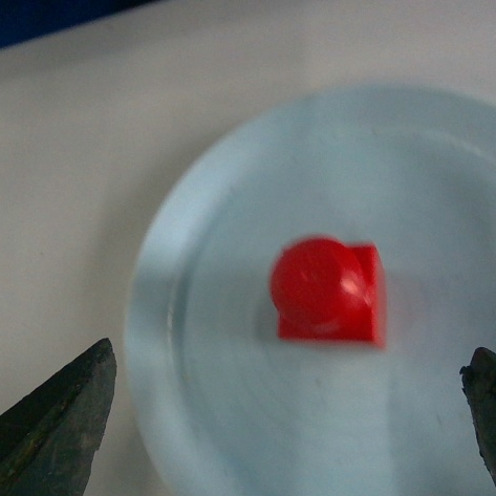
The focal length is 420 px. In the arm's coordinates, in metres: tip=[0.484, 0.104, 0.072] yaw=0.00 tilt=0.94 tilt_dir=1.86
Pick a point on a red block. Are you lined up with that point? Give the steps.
Red block: at (326, 283)
Spot straight below the gripper: (338, 377)
Error right in the image ≈ 0.008 m (measured in the arm's xy plane; from this camera angle, the point appears left of the landing spot)
Error up in the image ≈ 0.021 m
Image right, in the arm's axes = (cos(yaw), sin(yaw)) = (cos(0.00), sin(0.00)) = (1.000, 0.000)
Image up, in the arm's axes = (-sin(yaw), cos(yaw)) = (0.000, 1.000)
Move = error right · image right + error up · image up = 0.008 · (1.000, 0.000) + 0.021 · (0.000, 1.000) = (0.008, 0.021) m
Target = tip + move = (0.484, 0.104) + (0.008, 0.021) = (0.492, 0.125) m
Length of the move = √(0.008² + 0.021²) = 0.022 m
Lined up (within 0.02 m)? 0.022 ≥ 0.02, so no
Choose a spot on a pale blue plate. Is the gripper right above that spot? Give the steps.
Pale blue plate: at (465, 194)
Spot straight below the gripper: (338, 377)
Error right in the image ≈ 0.053 m
Error up in the image ≈ 0.066 m
Image right, in the arm's axes = (cos(yaw), sin(yaw)) = (cos(0.00), sin(0.00)) = (1.000, 0.000)
Image up, in the arm's axes = (-sin(yaw), cos(yaw)) = (0.000, 1.000)
Move = error right · image right + error up · image up = 0.053 · (1.000, 0.000) + 0.066 · (0.000, 1.000) = (0.053, 0.066) m
Target = tip + move = (0.484, 0.104) + (0.053, 0.066) = (0.537, 0.170) m
Length of the move = √(0.053² + 0.066²) = 0.085 m
Lined up (within 0.02 m)? 0.085 ≥ 0.02, so no
